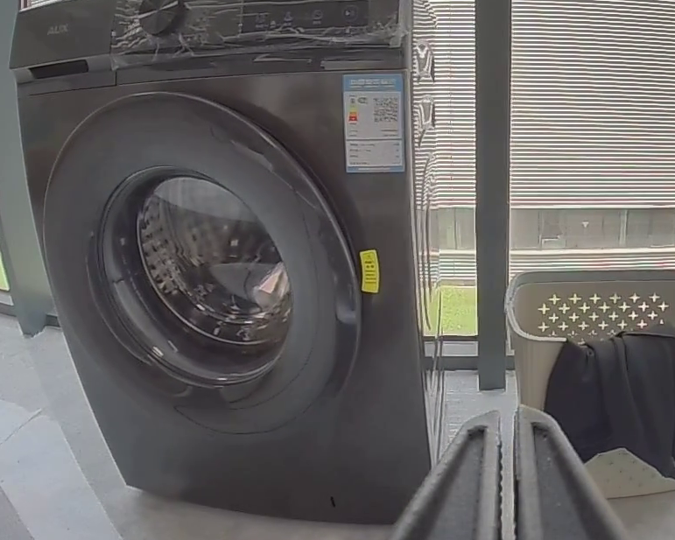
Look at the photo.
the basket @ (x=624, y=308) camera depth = 76.5 centimetres
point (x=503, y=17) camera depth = 72.9 centimetres
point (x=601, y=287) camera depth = 76.9 centimetres
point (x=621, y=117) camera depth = 83.2 centimetres
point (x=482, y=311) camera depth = 97.2 centimetres
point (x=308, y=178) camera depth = 49.5 centimetres
